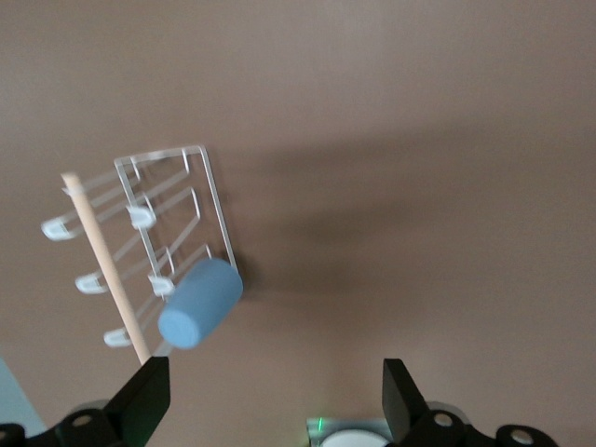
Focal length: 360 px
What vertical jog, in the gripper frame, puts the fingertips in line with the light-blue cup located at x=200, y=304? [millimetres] down 50 mm
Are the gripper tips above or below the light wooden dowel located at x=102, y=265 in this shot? below
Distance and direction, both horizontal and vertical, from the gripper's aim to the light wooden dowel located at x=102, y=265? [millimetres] left 192 mm, up 5 mm
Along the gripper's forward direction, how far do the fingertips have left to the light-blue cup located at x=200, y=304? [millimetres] 255 mm
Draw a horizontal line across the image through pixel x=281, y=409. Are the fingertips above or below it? above
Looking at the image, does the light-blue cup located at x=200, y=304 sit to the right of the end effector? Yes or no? no
